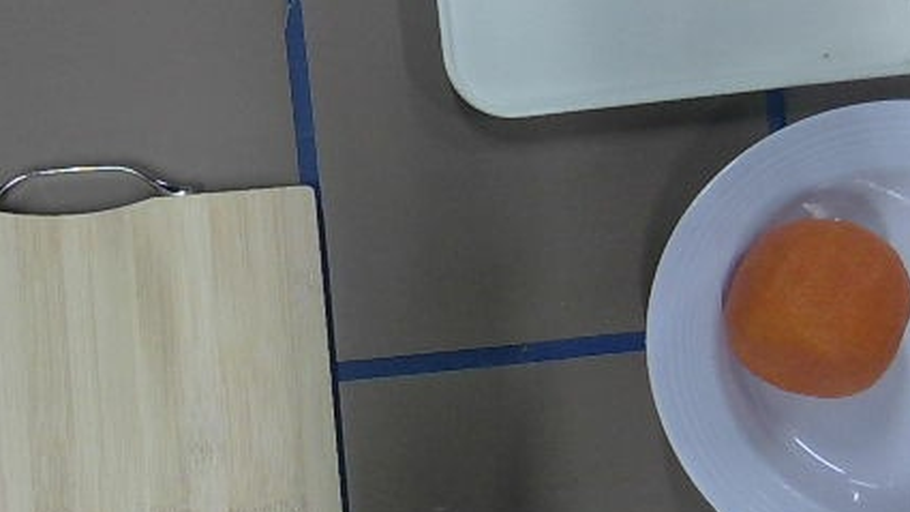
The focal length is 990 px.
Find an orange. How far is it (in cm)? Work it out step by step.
Position in the image: (821, 294)
Edges: (784, 389), (850, 224)
Size in the image = sqrt((850 - 784)^2 + (389 - 224)^2) = 178 px
Physical size: about 8.4 cm
Distance from the camera = focal length * physical size / size in the image = 990 * 8.4 / 178 = 46.7 cm
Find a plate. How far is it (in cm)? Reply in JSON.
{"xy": [863, 491], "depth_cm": 50.6}
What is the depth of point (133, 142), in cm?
50.6
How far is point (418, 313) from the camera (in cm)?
50.7
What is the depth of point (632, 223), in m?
0.512
